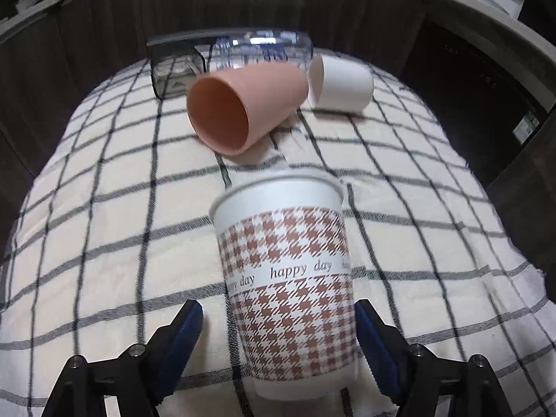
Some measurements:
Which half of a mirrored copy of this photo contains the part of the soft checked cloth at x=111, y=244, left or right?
right
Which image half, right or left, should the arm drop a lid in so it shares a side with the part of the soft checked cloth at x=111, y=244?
left
